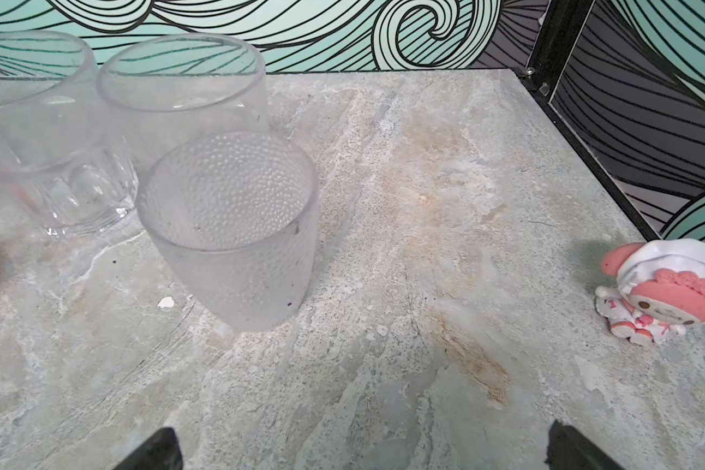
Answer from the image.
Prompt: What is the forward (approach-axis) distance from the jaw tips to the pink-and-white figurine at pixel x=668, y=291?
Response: Looks like 8.0cm.

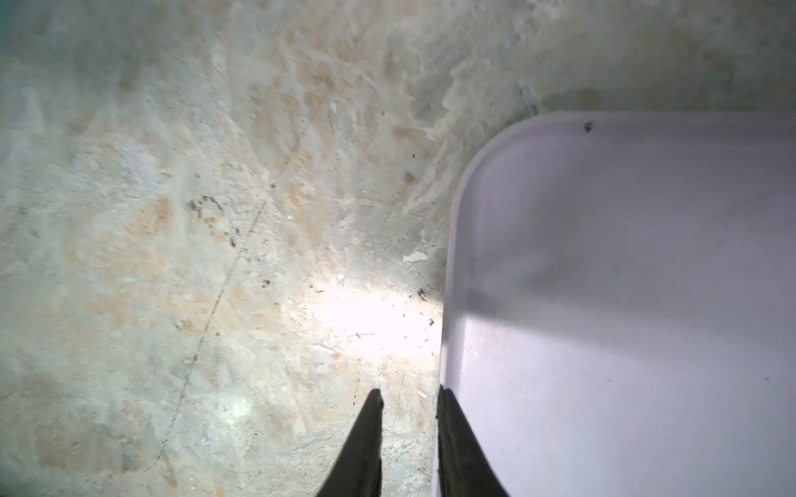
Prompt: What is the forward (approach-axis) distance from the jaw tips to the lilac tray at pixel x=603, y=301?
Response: Looks like 2.8cm.

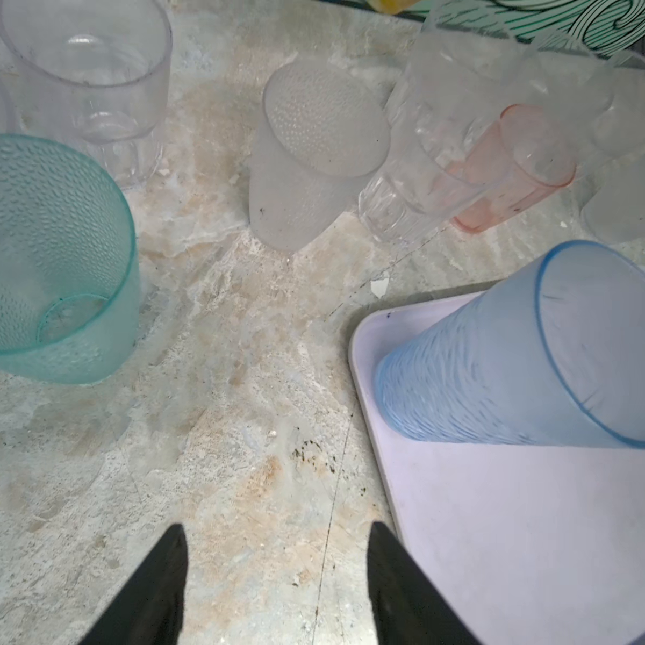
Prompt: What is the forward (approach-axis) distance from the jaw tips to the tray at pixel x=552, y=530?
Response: Looks like 11.8cm.

